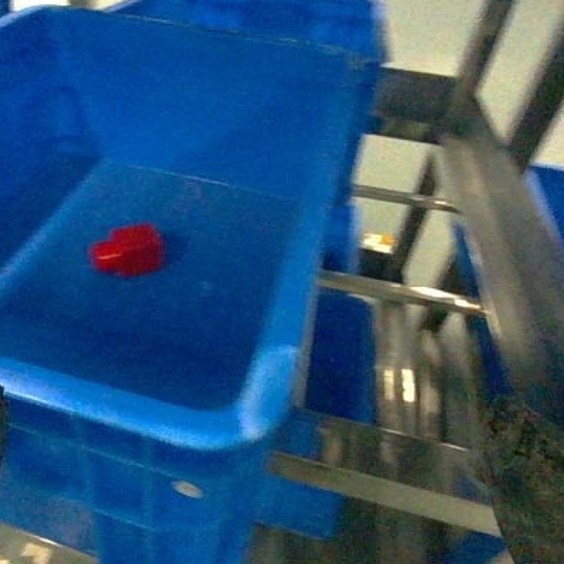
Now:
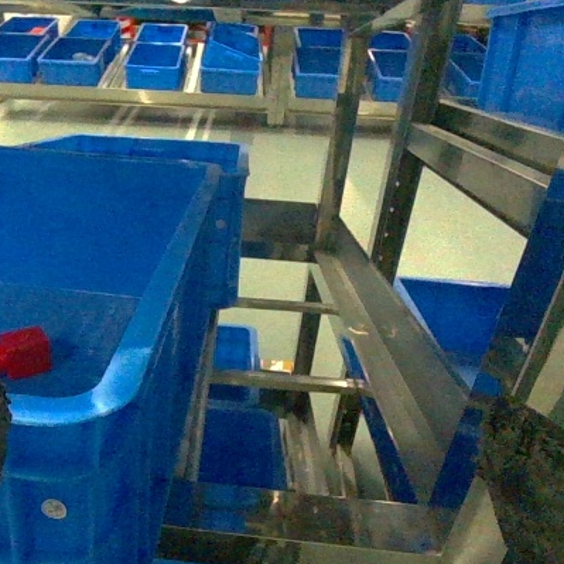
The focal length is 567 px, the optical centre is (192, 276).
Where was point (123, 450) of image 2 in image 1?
[260, 448]
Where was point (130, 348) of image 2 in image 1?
[276, 348]
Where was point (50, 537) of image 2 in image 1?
[181, 508]
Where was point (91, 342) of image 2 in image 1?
[201, 238]
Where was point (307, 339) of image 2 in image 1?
[412, 218]
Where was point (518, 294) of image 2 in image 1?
out of view
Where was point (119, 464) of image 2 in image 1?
[254, 459]
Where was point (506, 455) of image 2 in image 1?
on the gripper
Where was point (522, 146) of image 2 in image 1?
out of view
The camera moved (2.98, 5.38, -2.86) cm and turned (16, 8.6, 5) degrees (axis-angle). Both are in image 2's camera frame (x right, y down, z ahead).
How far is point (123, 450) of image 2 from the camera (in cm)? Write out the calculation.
Match in image 1: (260, 448)
Lens distortion: small
Without the rotation = (260, 448) rotated by (-16, -8.6, -5) degrees = (202, 636)
Parallax in y = 636 − 450 = 186 px
Pixels from centre = 636 − 276 = 360 px
Depth = (focal length × move down − pixels from centre × move ahead) / parallax = (567 × 5.38 − 360 × (-2.86)) / 186 = (3050.46 − (-1029.6)) / 186 = 4080.06 / 186 = 21.9 cm
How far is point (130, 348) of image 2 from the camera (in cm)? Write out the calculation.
Match in image 1: (276, 348)
Lens distortion: small
Without the rotation = (276, 348) rotated by (-16, -8.6, -5) degrees = (207, 513)
Parallax in y = 513 − 348 = 165 px
Pixels from centre = 513 − 276 = 237 px
Depth = (focal length × move down − pixels from centre × move ahead) / parallax = (567 × 5.38 − 237 × (-2.86)) / 165 = (3050.46 − (-677.82)) / 165 = 3728.28 / 165 = 22.6 cm
